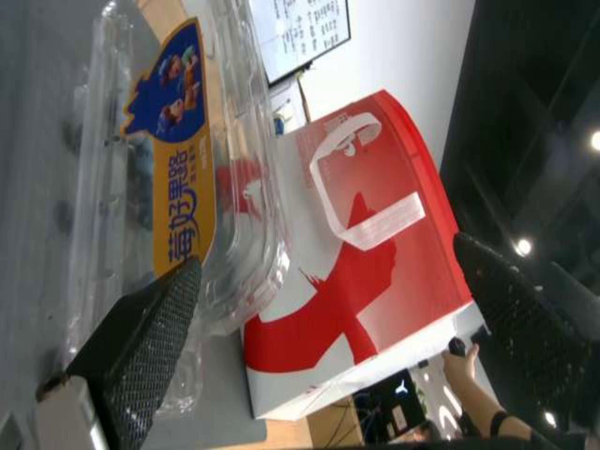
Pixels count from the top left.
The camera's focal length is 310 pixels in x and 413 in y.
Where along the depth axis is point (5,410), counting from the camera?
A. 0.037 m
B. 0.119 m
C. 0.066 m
B
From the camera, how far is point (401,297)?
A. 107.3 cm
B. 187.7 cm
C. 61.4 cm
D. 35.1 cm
D
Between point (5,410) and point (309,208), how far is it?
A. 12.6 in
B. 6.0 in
A
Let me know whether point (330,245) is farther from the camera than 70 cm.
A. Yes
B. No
B
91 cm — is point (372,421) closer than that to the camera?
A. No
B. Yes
A
